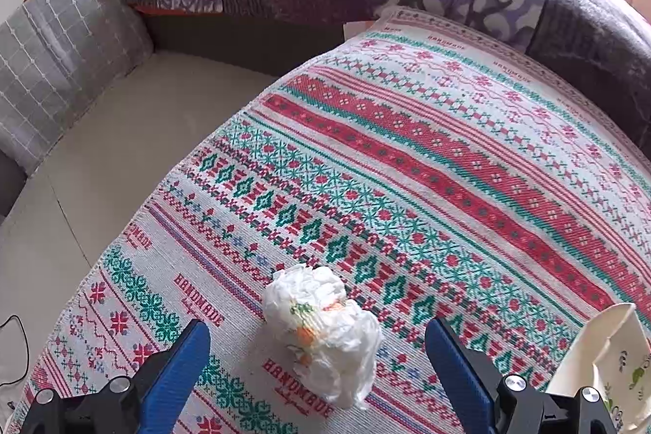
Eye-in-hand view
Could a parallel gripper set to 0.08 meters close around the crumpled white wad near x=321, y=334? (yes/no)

Yes

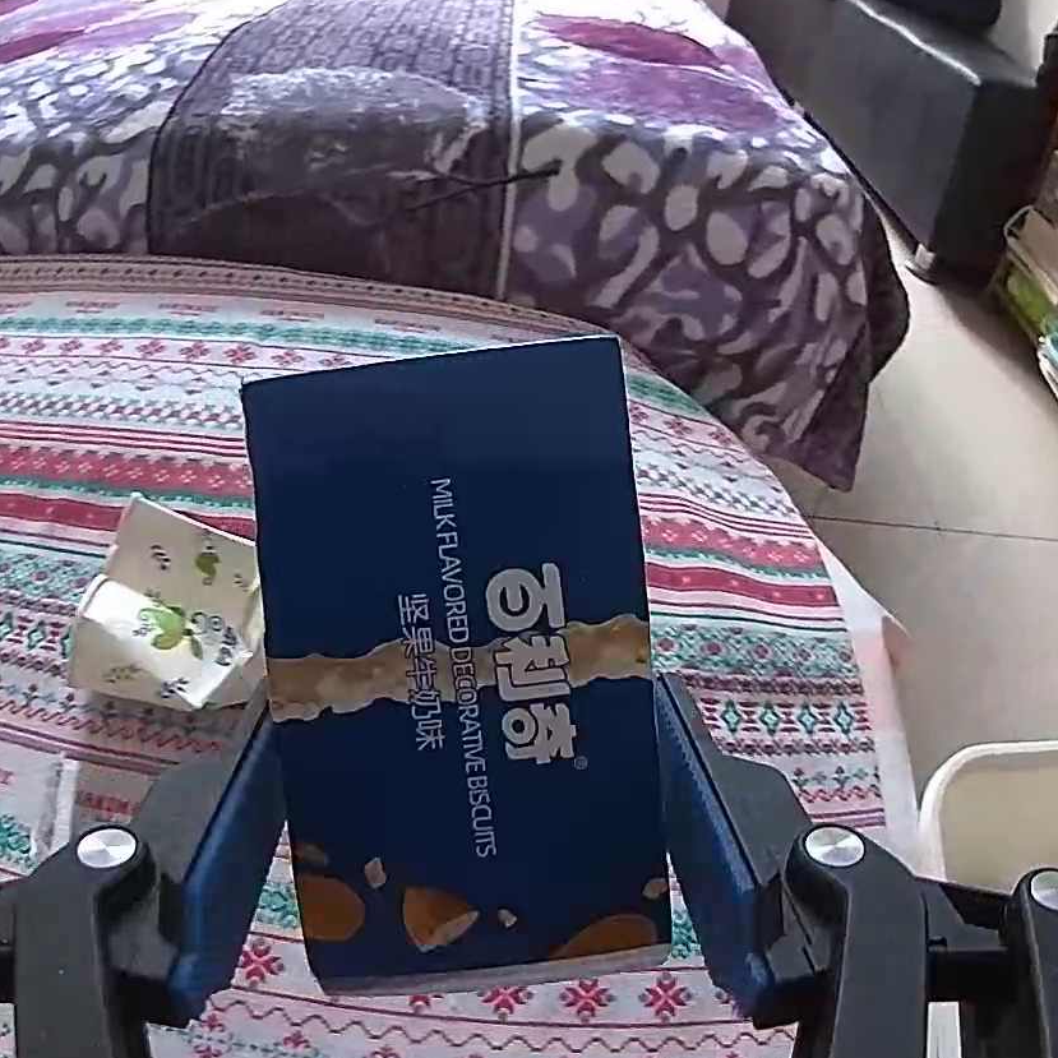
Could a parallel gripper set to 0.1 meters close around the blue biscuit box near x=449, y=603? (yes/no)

Yes

